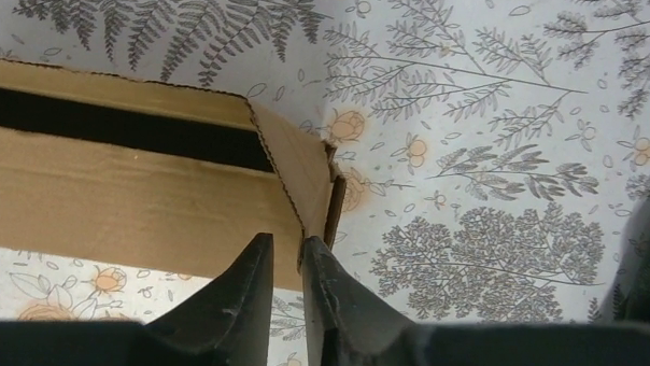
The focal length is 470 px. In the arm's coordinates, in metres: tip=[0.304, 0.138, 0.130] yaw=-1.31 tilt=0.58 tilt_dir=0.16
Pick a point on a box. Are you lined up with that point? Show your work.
Box: at (17, 155)
Spot straight below the gripper: (283, 211)
Offset right in the image ≈ -0.095 m
Offset up in the image ≈ 0.024 m
Image right, in the arm's axes = (cos(yaw), sin(yaw)) = (cos(-1.31), sin(-1.31)) = (0.258, -0.966)
Image up, in the arm's axes = (-sin(yaw), cos(yaw)) = (0.966, 0.258)
Move = offset right * image right + offset up * image up = -0.095 * (0.258, -0.966) + 0.024 * (0.966, 0.258) = (-0.001, 0.098) m
Goal = tip + move = (0.304, 0.138) + (-0.001, 0.098) = (0.303, 0.236) m
Distance to move = sqrt((-0.001)^2 + 0.098^2) = 0.098 m
Lined up (within 0.02 m)? 0.098 >= 0.02, so no
